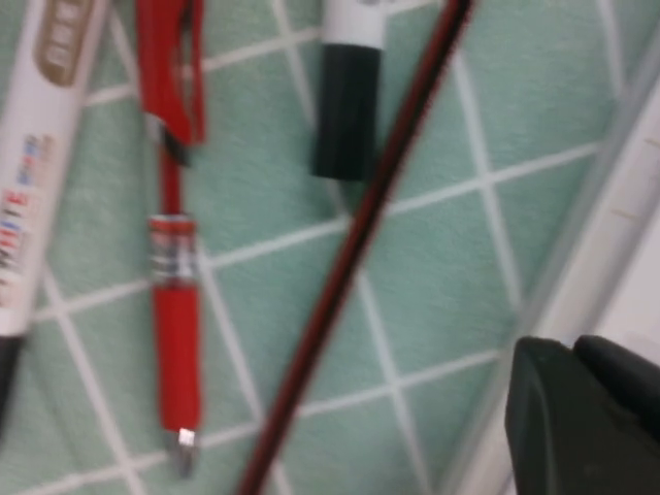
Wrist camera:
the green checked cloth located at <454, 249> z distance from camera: 16 cm
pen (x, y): <356, 242>
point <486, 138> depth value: 16 cm
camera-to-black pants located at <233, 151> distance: not visible
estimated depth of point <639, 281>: 16 cm
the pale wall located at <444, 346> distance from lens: not in view
